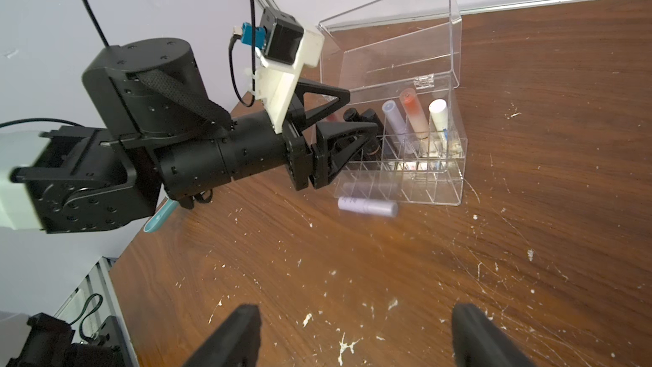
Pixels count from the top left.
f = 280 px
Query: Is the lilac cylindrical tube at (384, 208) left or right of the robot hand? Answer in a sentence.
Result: I'm going with right.
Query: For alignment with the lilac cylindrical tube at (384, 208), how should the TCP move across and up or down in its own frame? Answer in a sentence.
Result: Shift 5 centimetres to the right and 12 centimetres down.
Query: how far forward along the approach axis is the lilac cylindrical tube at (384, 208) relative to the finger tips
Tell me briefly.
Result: The lilac cylindrical tube at (384, 208): 23 centimetres.
